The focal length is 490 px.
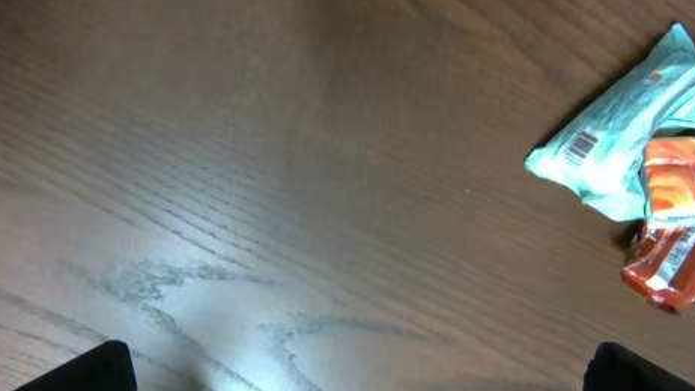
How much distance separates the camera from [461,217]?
310 mm

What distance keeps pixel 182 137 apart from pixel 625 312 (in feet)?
1.03

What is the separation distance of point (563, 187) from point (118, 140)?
274 mm

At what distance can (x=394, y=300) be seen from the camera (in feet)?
1.03

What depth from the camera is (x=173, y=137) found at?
0.933 feet

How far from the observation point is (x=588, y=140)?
10.88 inches

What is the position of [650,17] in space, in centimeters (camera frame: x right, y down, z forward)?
(19.1, -11.2, 30.0)

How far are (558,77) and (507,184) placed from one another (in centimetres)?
7.3

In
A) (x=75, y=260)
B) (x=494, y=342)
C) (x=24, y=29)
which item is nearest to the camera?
(x=24, y=29)

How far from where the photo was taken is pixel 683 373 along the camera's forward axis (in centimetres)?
34.7

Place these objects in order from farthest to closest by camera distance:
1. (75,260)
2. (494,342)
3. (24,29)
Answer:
(494,342)
(75,260)
(24,29)

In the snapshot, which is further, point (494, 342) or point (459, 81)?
point (494, 342)

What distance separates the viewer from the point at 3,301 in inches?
11.43

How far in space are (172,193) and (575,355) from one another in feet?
0.95

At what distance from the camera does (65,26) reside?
26.9 cm

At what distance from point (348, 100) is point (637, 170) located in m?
0.17

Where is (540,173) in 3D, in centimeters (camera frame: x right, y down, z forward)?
(12.0, -1.4, 29.9)

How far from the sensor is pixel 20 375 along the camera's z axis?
29.9cm

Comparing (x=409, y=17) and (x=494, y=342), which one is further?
(x=494, y=342)

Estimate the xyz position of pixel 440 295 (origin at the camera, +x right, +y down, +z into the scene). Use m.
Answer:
(0.061, 0.065, 0.317)

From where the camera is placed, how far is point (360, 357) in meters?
0.32

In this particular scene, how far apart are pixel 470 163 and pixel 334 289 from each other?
0.12 m

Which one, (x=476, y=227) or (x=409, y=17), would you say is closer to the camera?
(x=409, y=17)
